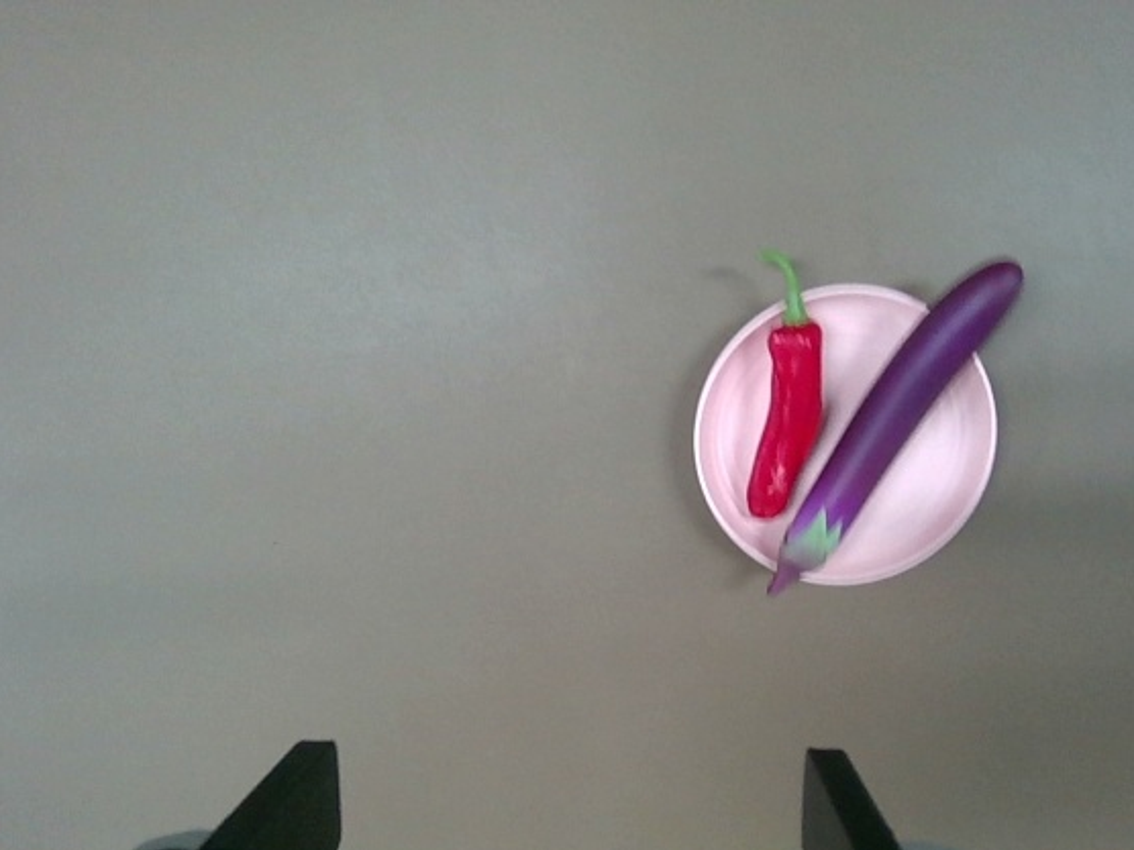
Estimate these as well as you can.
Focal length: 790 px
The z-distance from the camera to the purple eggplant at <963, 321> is 18 inches.
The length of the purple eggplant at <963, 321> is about 10 inches.
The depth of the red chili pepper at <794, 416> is 20 inches.
